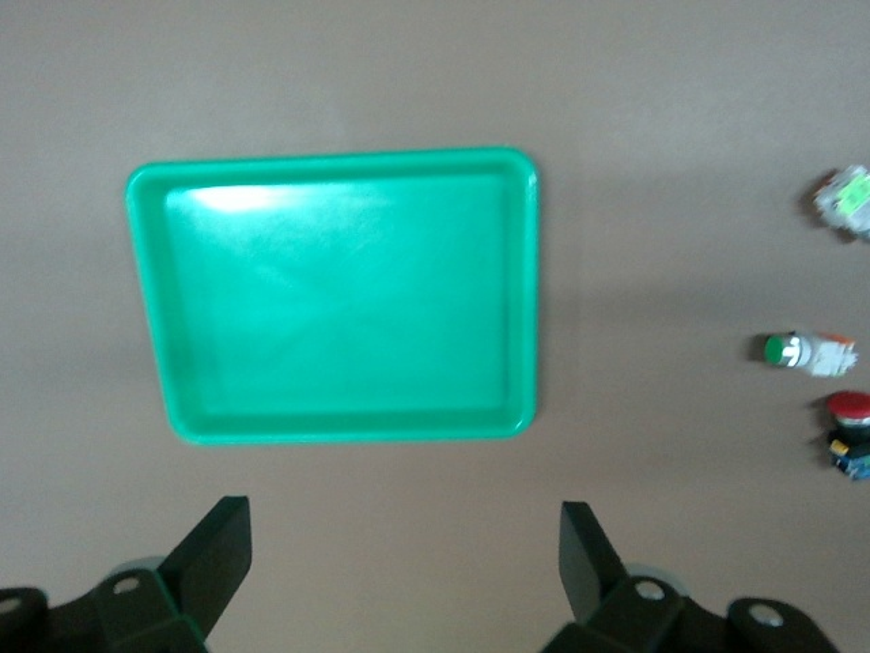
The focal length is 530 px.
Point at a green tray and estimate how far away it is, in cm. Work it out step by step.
Position in the image: (530, 299)
Endpoints: (146, 308), (537, 291)
Apparent size = √((537 - 146)² + (308 - 291)²) = 391 px
Physical size ≈ 33.9 cm
Distance = focal length · physical size / apparent size = 530 · 33.9 / 391 = 46.0 cm
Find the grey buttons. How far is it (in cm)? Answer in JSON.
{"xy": [809, 353], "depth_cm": 45.4}
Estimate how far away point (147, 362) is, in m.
0.491
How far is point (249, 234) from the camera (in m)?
0.458
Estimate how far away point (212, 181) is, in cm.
43.8
